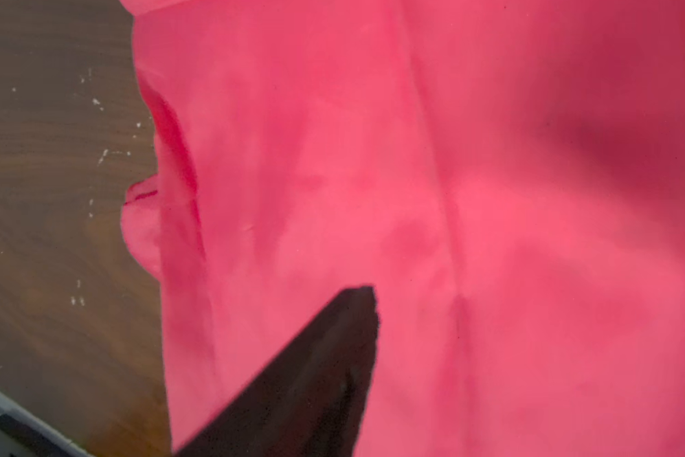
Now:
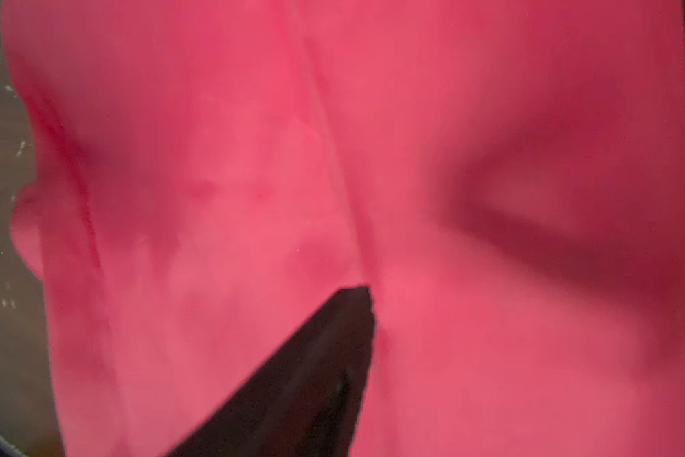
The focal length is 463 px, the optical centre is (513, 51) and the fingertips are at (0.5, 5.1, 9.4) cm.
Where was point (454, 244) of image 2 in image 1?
[528, 223]
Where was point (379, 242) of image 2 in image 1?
[464, 223]
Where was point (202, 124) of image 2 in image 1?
[315, 127]
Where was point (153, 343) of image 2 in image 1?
[253, 319]
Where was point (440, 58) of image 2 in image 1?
[521, 72]
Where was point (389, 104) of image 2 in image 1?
[478, 109]
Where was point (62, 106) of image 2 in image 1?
[183, 112]
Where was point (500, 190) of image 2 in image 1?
[568, 178]
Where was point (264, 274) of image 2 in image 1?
[362, 253]
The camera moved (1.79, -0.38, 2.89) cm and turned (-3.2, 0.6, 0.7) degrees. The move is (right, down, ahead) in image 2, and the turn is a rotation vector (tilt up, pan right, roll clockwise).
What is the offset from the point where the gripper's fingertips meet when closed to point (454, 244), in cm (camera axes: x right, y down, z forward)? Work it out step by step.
Same point in image 1: (528, 223)
Lens distortion: small
With the camera's turn undone = (528, 223) rotated by (3.2, -0.6, -0.7) degrees = (525, 194)
Shift in x = 525 - 454 = 71 px
Pixels from centre = 525 - 513 = 12 px
Depth = (focal length * move right - pixels from centre * move ahead) / shift = (463 * 1.79 - 12 * 2.89) / 71 = (828.77 - 34.68) / 71 = 794.09 / 71 = 11.2 cm
Right of the camera ≈ -1.4 cm
Down from the camera ≈ 4.4 cm
Offset = (right, down, depth) - fingertips = (-1.4, 4.4, 11.2) - (0.5, 5.1, 9.4) = (-1.9, -0.7, 1.8) cm
Would closing now pinch that exact spot? no
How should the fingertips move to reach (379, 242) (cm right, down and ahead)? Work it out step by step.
Same point in image 1: (464, 223)
Lens distortion: small
With the camera's turn undone = (464, 223) rotated by (3.2, -0.6, -0.7) degrees = (462, 195)
Shift in x = 462 - 379 = 83 px
Pixels from centre = 462 - 513 = -51 px
Depth = (focal length * move right - pixels from centre * move ahead) / shift = (463 * 1.79 - (-51) * 2.89) / 83 = (828.77 - (-147.39)) / 83 = 976.16 / 83 = 11.8 cm
Right of the camera ≈ -3.4 cm
Down from the camera ≈ 4.6 cm
Offset = (right, down, depth) - fingertips = (-3.4, 4.6, 11.8) - (0.5, 5.1, 9.4) = (-3.9, -0.5, 2.4) cm
Would closing now pinch that exact spot? no
